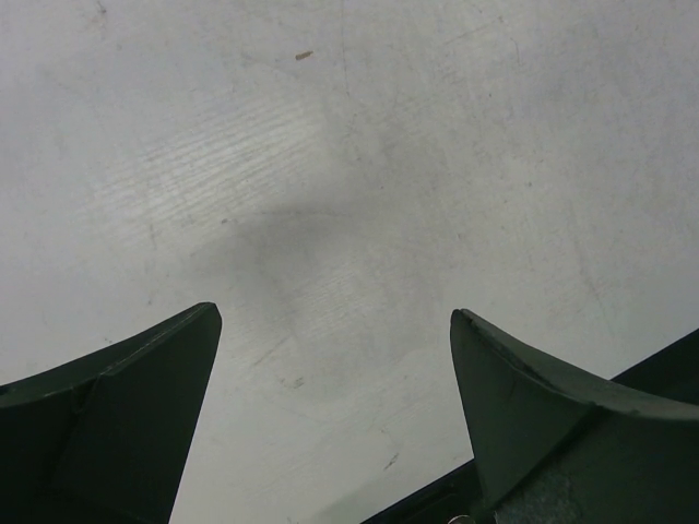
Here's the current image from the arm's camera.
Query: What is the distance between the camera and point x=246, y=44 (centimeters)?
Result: 27.6
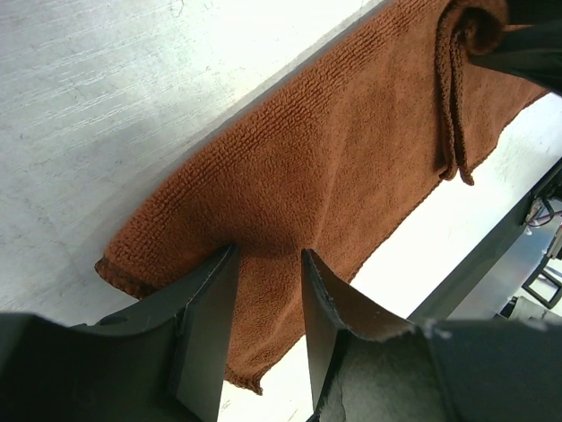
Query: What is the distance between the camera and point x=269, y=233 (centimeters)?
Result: 15.4
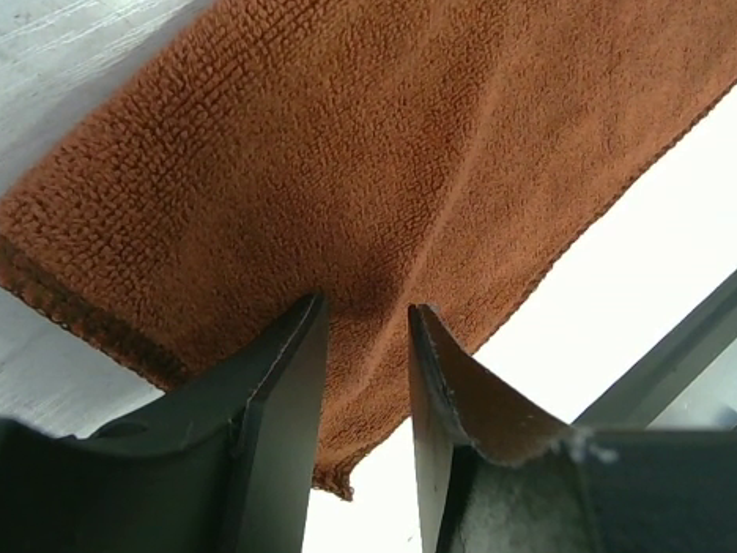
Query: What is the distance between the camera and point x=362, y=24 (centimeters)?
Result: 10.7
